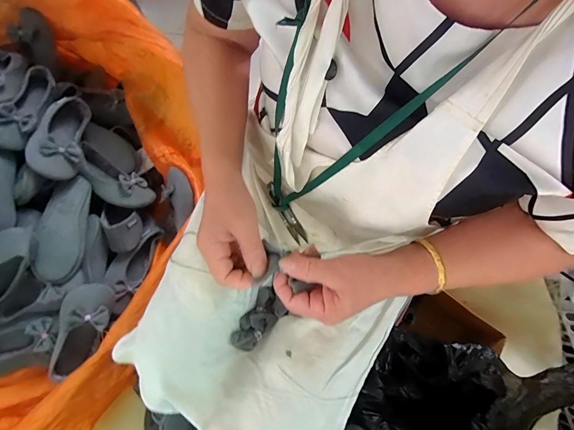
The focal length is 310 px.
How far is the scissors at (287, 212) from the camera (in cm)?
45.0
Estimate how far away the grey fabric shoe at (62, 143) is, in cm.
73.2
